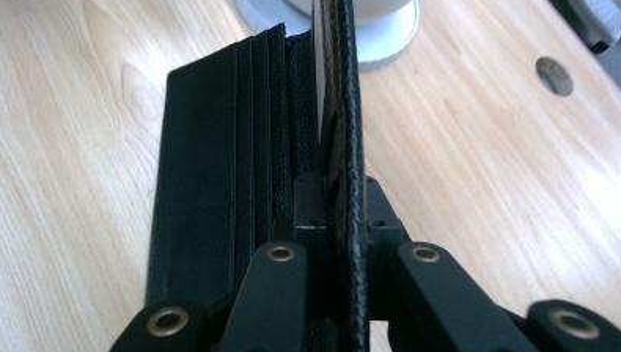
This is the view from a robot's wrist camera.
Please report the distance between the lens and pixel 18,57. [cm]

Around 20.1 cm.

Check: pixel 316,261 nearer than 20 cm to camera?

yes

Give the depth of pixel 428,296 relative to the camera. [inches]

About 2.3 in.

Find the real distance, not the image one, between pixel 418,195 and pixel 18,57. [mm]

About 275 mm apart.

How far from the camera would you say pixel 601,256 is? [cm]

Depth: 28.9 cm.

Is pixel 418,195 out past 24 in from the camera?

no

